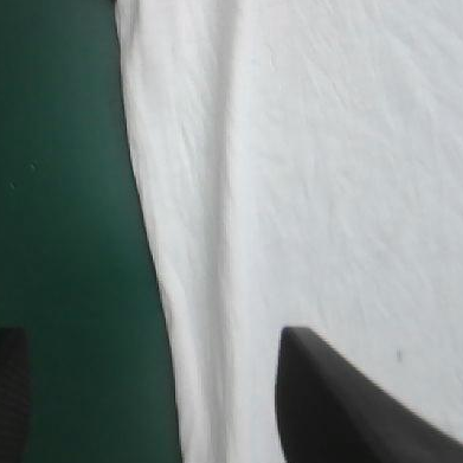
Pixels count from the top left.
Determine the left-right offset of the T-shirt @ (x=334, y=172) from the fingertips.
right by 0.089 metres
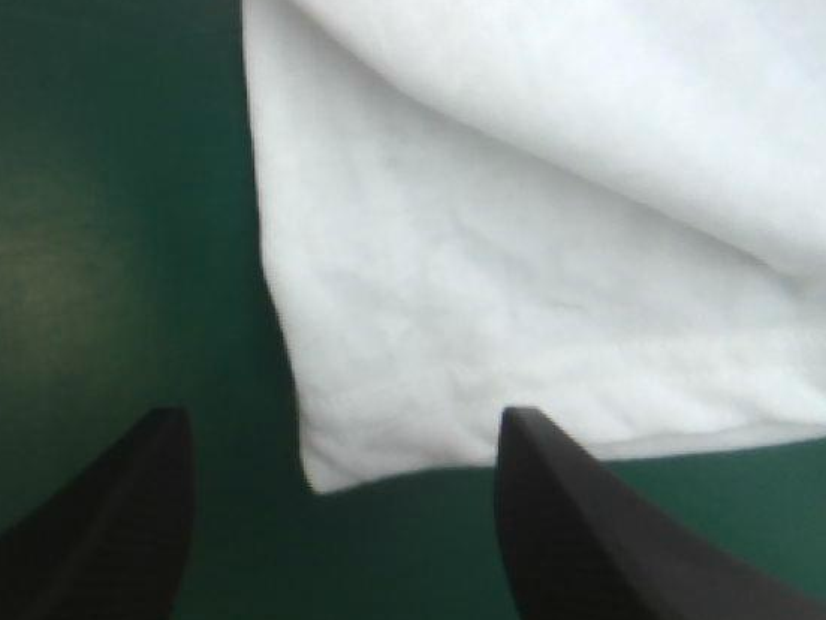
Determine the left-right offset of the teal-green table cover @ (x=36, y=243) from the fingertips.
left by 0.058 metres
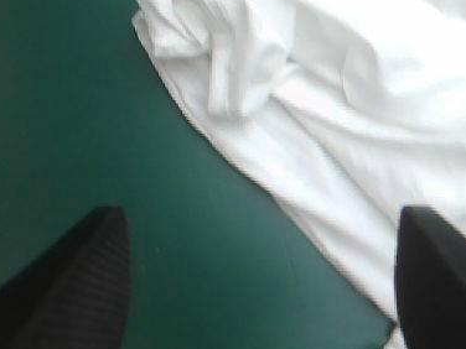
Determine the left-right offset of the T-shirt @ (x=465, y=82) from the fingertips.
right by 0.128 metres
